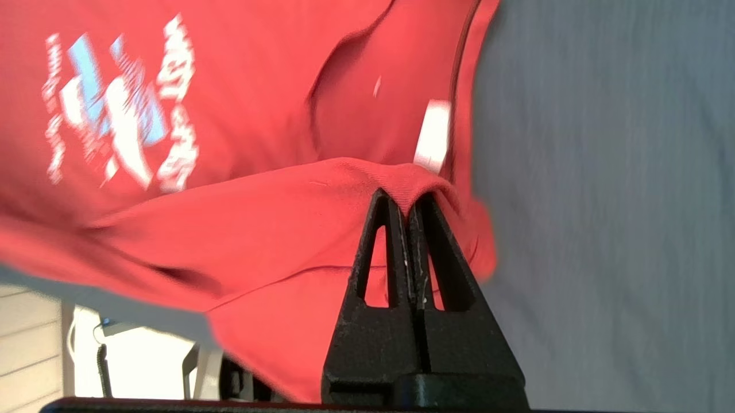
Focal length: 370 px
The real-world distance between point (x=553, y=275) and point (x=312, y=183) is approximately 5.3 in.
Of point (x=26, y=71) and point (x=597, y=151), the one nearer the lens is point (x=597, y=151).
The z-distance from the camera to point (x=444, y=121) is 7.3 in.
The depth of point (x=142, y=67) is 11.1 in.
